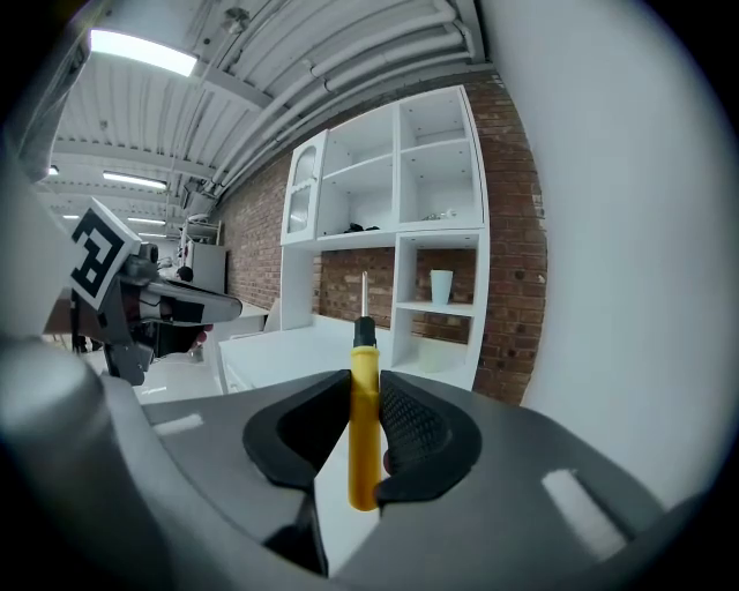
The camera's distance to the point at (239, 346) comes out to 27 inches.
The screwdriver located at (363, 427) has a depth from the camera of 4 inches.
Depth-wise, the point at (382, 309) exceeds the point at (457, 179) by 12 inches.
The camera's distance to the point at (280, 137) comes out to 53 inches.
